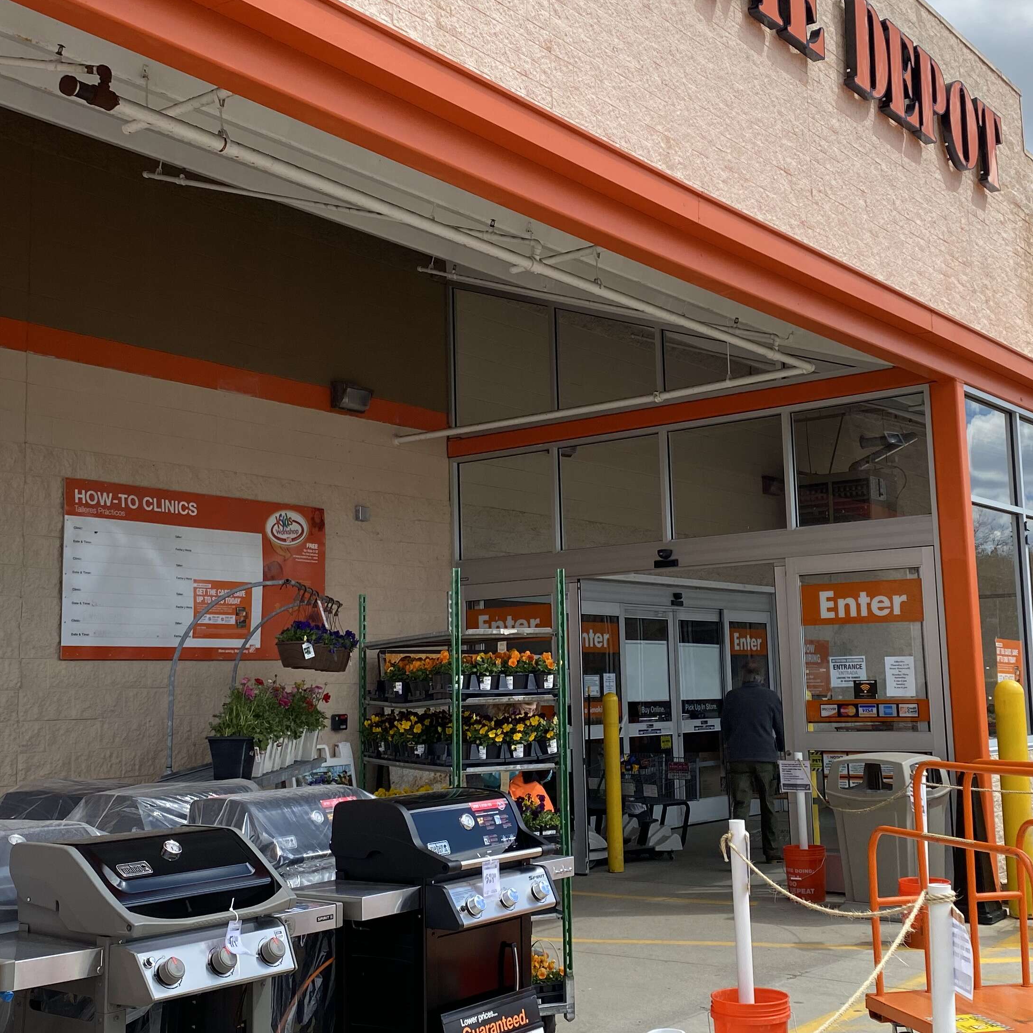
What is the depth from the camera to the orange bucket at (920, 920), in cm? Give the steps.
Edge pixels: (918, 876), (918, 949)
Actual span across the line of sight ~ 35.1 cm
Span in pixels = 949 - 876 = 73 px
Focal length ~ 1310 px
Distance = focal length * actual span / span in pixels = 1310 * 35.1 / 73 = 629.9 cm
